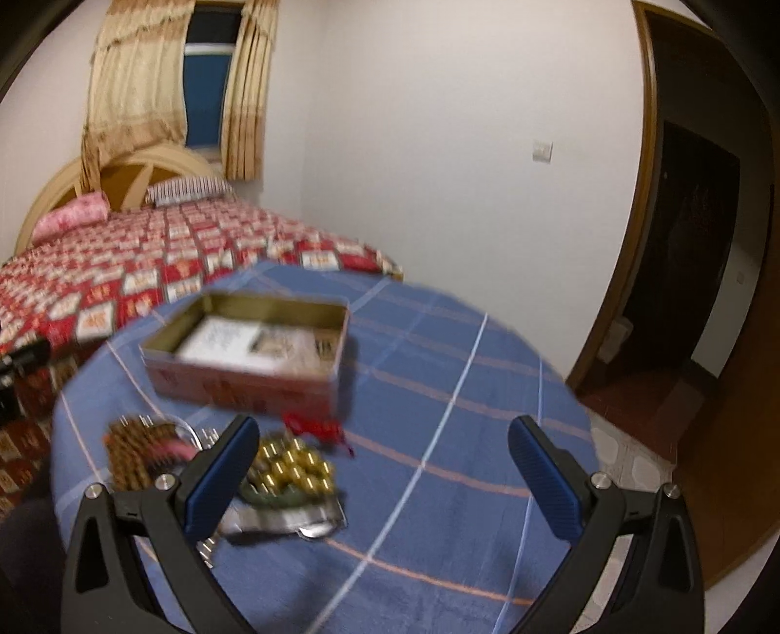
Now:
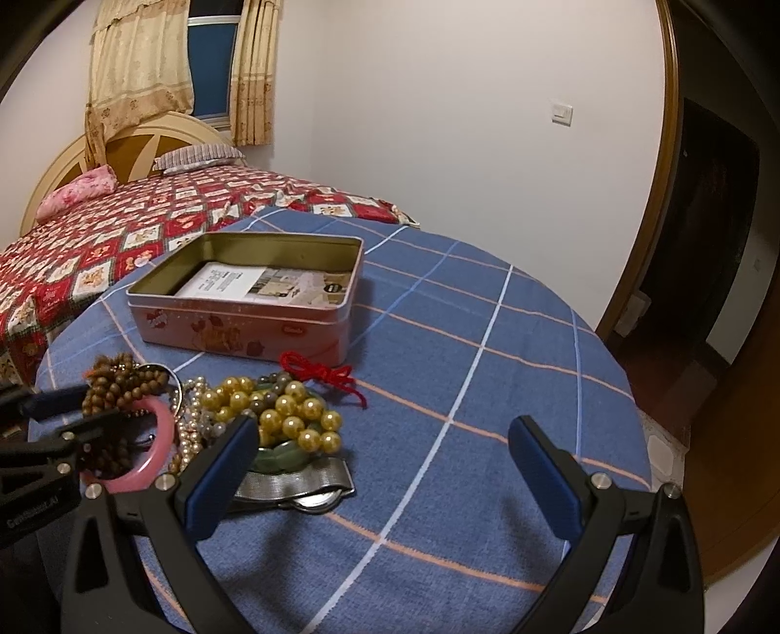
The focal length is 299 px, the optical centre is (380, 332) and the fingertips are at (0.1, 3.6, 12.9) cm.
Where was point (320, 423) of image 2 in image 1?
[317, 470]
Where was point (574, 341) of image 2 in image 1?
[538, 390]
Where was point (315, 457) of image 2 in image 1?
[314, 496]
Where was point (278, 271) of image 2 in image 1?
[273, 326]
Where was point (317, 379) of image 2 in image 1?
[313, 433]
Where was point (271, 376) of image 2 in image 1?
[277, 433]
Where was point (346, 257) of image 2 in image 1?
[334, 317]
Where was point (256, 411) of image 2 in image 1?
[267, 461]
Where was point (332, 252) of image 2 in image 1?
[321, 312]
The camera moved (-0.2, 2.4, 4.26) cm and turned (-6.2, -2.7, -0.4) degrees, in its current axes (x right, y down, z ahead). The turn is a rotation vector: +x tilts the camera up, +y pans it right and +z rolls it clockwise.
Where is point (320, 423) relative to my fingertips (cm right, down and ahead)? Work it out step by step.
Same point in image 1: (317, 470)
Lens distortion: too large to triangulate
Depth by eye ≈ 14.2 cm
Right of the camera ≈ -3.0 cm
Down from the camera ≈ 4.5 cm
From the fingertips = (right, down, depth) − fingertips = (-3.0, 4.5, 14.2) − (0.1, 3.6, 12.9) = (-3.1, 0.9, 1.3) cm
If I closed now, would that point be between the fingertips? maybe
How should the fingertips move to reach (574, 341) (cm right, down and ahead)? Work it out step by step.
Same point in image 1: (538, 390)
Lens distortion: too large to triangulate
Depth by eye ≈ 25.9 cm
Right of the camera ≈ 19.8 cm
Down from the camera ≈ 0.9 cm
From the fingertips = (right, down, depth) − fingertips = (19.8, 0.9, 25.9) − (0.1, 3.6, 12.9) = (19.7, -2.7, 13.0) cm
If I closed now, would that point be between the fingertips? no
